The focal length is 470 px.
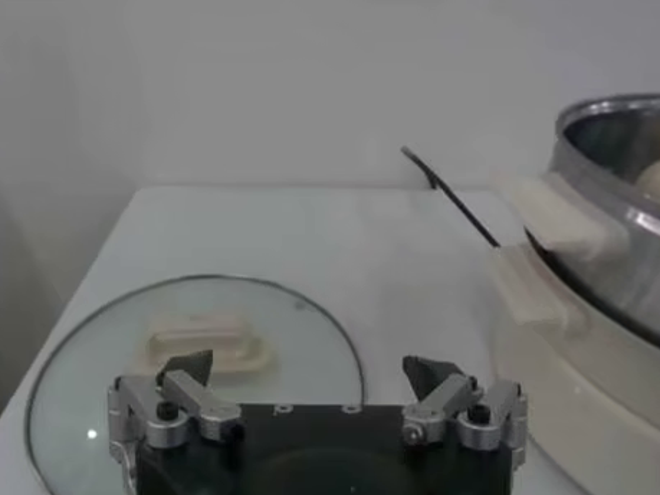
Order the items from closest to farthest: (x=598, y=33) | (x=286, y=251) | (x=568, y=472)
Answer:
(x=568, y=472) → (x=286, y=251) → (x=598, y=33)

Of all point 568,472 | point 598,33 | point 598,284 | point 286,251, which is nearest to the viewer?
point 598,284

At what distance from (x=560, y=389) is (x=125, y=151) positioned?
0.596 m

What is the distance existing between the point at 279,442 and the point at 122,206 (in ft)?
2.094

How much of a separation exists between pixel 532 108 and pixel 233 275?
47.6 centimetres

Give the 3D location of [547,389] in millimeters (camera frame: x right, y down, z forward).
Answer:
(158, 104, 361)

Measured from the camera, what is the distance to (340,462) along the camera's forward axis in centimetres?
13.7

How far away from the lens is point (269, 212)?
2.119 ft

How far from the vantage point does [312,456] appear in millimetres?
139

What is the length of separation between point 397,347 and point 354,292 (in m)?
0.086

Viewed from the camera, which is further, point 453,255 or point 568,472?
point 453,255

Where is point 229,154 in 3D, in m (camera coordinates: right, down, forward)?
(-0.146, -0.134, 0.674)

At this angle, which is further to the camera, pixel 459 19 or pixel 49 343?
pixel 459 19

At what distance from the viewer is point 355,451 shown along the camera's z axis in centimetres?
14.3

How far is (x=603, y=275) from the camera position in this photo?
11.62 inches

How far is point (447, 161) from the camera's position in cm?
71.7

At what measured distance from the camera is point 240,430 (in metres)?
0.149

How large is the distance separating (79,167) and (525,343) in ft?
2.015

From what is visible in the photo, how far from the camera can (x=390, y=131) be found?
68.0cm

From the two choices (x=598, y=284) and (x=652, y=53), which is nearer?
(x=598, y=284)

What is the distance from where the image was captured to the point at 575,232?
0.278m

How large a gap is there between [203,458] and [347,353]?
312mm

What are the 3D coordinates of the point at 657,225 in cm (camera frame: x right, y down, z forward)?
(17.1, -1.2, 26.3)
